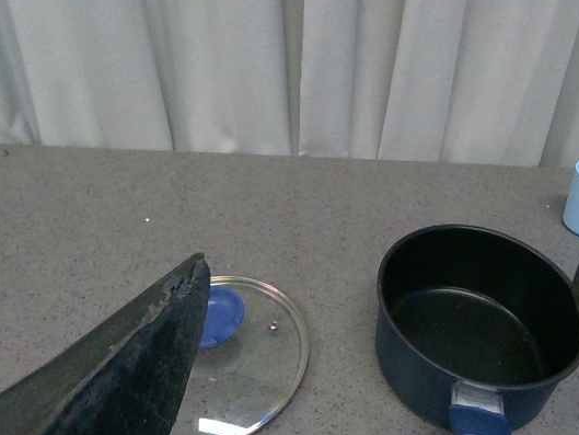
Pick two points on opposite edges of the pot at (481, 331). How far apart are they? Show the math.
True size ≈ 16.1 cm
Edges: (385, 254), (550, 393)
Apparent size = sqrt((550 - 385)^2 + (393 - 254)^2) = 216 px
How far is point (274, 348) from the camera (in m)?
0.397
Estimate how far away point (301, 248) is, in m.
0.515
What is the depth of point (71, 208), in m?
0.547
